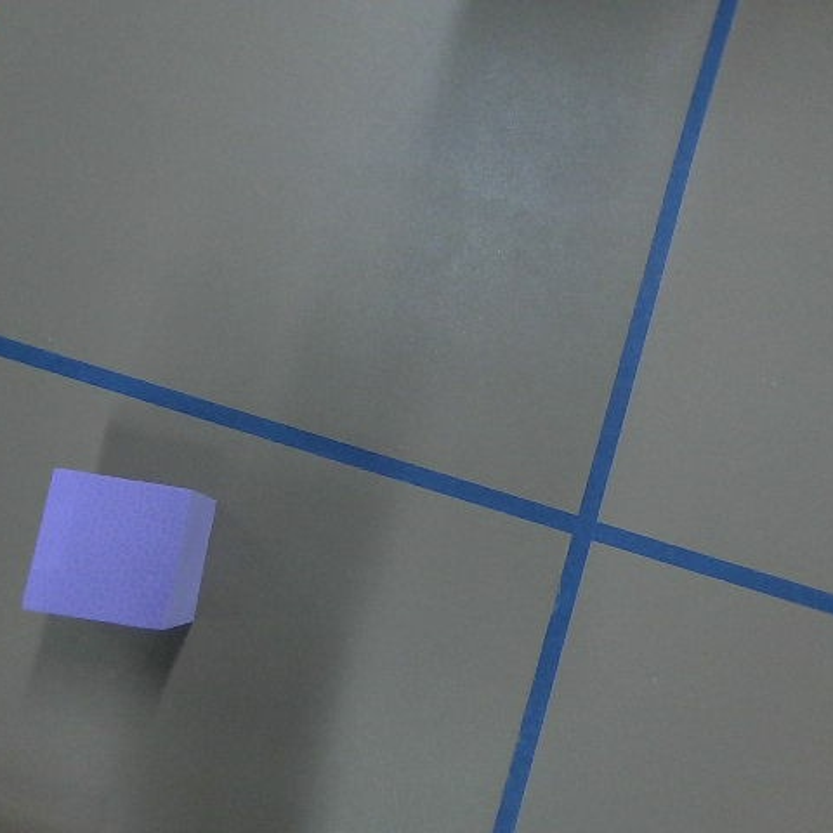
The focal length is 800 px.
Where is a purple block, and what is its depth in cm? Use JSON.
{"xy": [120, 556], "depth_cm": 34.4}
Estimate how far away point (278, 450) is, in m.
0.417
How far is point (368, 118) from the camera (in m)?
0.449
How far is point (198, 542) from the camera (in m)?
0.382
